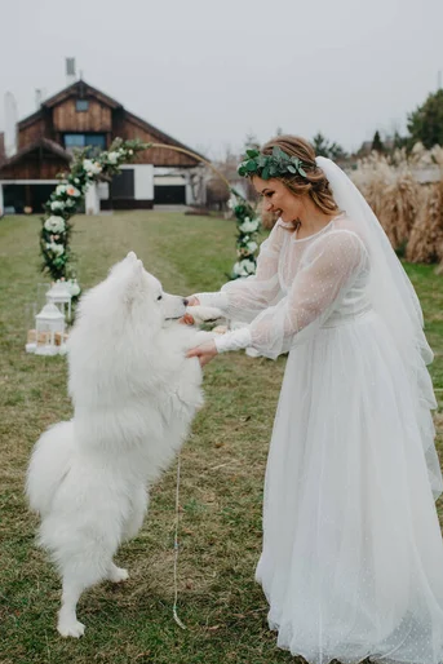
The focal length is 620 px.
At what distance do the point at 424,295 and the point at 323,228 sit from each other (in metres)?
9.43

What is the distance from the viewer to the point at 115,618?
10.3ft

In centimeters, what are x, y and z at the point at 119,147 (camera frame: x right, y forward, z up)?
(-150, 900, 270)

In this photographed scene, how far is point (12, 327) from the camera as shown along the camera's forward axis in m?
9.20

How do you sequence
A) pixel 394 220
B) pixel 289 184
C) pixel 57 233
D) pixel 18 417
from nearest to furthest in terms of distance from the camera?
pixel 289 184 → pixel 18 417 → pixel 57 233 → pixel 394 220

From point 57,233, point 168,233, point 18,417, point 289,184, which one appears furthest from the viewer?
point 168,233

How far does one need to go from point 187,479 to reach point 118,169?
5910 mm

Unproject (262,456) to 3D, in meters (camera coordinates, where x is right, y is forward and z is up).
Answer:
(0.33, 4.98, -0.99)

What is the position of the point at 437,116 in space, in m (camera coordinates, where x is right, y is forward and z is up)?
(11.81, 33.72, 11.78)

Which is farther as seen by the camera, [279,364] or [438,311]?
[438,311]

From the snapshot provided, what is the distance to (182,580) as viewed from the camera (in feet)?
11.3

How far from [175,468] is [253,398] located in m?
1.66

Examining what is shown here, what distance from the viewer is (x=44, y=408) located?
233 inches

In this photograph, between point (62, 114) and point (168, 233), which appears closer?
point (168, 233)

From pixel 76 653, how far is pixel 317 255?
210 cm

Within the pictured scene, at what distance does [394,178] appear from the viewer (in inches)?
589

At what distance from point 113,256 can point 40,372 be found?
1008 centimetres

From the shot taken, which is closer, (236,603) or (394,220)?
(236,603)

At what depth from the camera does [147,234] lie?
23298 mm

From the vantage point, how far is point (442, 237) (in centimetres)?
1459

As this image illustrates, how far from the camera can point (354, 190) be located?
286cm

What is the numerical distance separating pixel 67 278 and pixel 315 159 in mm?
7097

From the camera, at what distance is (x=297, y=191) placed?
2.73 m
